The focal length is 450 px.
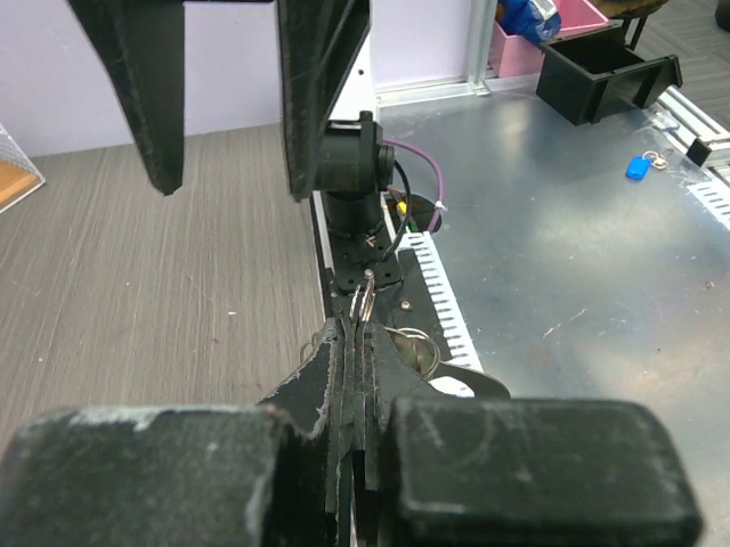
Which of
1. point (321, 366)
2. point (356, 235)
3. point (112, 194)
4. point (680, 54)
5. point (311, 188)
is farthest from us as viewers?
point (680, 54)

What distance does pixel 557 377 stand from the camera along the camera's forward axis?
409mm

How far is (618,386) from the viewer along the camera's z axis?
400 mm

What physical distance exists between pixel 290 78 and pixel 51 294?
0.502 m

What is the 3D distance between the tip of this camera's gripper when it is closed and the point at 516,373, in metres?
0.309

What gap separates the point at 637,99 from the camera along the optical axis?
2.163 ft

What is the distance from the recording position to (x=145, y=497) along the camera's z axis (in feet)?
0.099

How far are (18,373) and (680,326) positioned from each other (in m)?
0.655

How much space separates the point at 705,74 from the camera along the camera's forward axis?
2291mm

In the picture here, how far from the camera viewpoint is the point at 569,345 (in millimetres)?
429

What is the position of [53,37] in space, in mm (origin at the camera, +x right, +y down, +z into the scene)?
(-416, -318, 588)

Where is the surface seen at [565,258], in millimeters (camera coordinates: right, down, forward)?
(222, -20, 498)

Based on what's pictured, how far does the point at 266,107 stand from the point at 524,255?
18.48 inches

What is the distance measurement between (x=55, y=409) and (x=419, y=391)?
1.496ft

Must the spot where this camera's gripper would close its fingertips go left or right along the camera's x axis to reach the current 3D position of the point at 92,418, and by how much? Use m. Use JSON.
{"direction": "left", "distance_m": 0.017}

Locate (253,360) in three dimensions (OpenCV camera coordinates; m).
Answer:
(-0.109, 0.082, 0.436)

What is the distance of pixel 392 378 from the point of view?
92mm

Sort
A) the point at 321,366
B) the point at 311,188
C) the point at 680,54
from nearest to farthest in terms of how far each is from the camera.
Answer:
the point at 321,366 → the point at 311,188 → the point at 680,54

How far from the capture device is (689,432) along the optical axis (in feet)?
1.220

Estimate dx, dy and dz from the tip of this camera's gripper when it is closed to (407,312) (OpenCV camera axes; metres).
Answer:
(0.046, 0.019, 0.309)

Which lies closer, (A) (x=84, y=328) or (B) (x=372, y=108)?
(B) (x=372, y=108)

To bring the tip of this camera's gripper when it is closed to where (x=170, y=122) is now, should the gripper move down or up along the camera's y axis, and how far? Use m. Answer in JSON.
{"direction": "up", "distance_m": 0.071}

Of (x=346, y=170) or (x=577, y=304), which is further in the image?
(x=577, y=304)

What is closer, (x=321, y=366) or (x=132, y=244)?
(x=321, y=366)

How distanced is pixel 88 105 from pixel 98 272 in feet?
1.000

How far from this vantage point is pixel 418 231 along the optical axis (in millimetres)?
537

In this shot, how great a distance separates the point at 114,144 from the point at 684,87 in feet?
8.568
